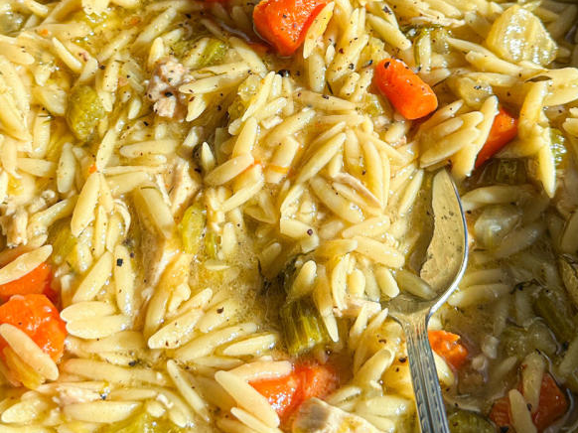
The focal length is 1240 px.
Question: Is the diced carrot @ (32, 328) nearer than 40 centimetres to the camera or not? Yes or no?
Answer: Yes.

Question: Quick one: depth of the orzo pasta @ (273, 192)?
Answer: Around 25.7 centimetres.

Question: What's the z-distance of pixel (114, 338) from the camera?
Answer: Around 24.6 centimetres.

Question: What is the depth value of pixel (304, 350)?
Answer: Around 24.4 centimetres.

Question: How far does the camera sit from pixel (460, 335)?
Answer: Around 24.8 centimetres.

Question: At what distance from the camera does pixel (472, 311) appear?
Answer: Around 25.0 centimetres.

